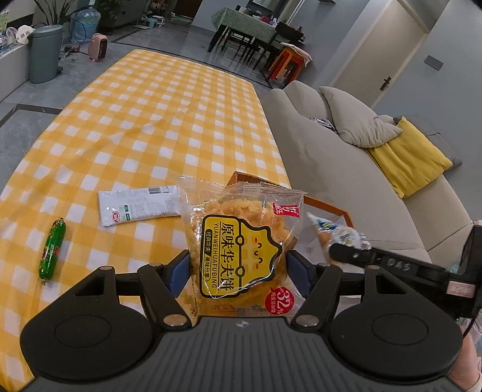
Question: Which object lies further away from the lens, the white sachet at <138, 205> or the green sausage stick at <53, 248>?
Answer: the white sachet

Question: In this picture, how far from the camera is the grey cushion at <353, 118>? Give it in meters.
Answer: 1.008 meters

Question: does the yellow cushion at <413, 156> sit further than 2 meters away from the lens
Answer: nope

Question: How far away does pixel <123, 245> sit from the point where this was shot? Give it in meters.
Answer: 0.271 meters

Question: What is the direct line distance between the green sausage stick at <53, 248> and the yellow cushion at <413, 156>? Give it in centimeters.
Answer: 132.6 centimeters

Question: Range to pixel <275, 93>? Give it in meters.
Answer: 1.145 meters

